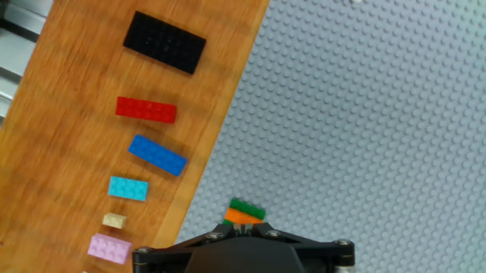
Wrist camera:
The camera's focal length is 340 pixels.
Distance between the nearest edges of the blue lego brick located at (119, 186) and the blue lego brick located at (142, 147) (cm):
1.9
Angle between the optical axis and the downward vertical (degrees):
3
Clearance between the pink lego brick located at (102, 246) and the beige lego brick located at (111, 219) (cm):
1.1
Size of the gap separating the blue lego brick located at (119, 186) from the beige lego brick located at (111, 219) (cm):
1.5
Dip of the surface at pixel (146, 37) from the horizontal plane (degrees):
2
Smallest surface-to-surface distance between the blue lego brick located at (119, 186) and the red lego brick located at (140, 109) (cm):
5.3
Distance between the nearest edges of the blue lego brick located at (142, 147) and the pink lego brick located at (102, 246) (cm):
7.1
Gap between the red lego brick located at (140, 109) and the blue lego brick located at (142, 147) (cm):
1.4
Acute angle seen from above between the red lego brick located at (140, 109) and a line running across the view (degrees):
9
